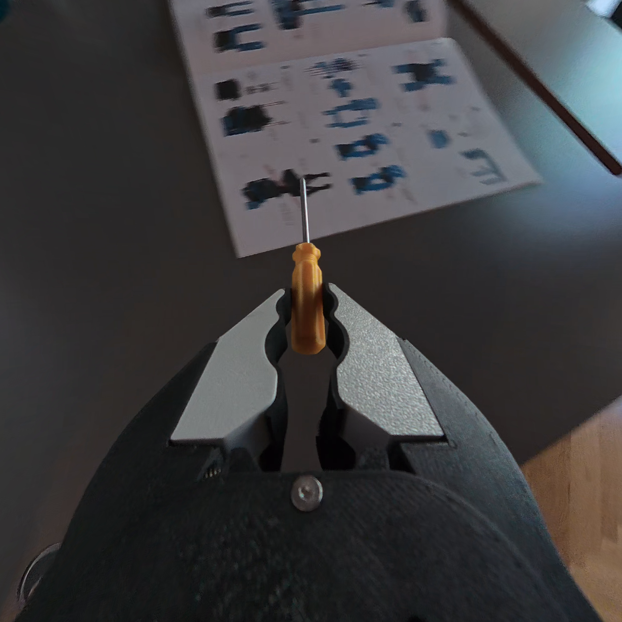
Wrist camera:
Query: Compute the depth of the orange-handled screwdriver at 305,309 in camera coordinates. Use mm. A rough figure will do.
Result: 132 mm
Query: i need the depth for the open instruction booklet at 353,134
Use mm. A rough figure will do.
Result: 248 mm
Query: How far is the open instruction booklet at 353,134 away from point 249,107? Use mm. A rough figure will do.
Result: 102 mm
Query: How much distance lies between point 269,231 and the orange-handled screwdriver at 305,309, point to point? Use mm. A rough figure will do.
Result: 108 mm
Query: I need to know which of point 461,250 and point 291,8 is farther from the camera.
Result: Point 291,8
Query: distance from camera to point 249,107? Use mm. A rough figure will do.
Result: 249 mm
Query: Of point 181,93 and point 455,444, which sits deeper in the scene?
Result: Point 181,93
